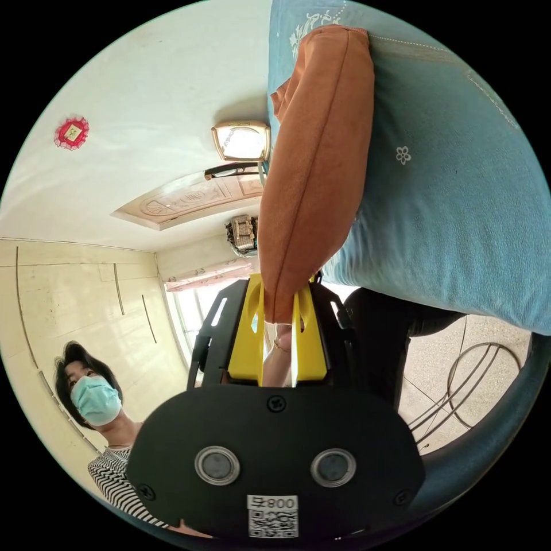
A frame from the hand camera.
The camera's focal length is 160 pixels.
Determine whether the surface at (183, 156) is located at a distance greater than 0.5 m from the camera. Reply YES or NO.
YES.
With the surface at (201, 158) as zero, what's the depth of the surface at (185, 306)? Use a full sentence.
The front-to-back separation from the surface at (201, 158) back to the surface at (185, 306) is 3.0 m.
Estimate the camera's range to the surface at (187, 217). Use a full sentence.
The z-distance from the camera to the surface at (187, 217) is 2.5 m.
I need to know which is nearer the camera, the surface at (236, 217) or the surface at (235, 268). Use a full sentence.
Of the surface at (235, 268) and the surface at (236, 217), the one nearer the lens is the surface at (236, 217).
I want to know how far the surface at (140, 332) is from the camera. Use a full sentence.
The z-distance from the camera to the surface at (140, 332) is 2.7 m.
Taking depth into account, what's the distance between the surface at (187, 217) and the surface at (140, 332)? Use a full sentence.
The Euclidean distance from the surface at (187, 217) to the surface at (140, 332) measures 2.7 m.
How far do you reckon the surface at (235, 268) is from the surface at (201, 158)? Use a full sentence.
The distance from the surface at (235, 268) to the surface at (201, 158) is 2.8 m.
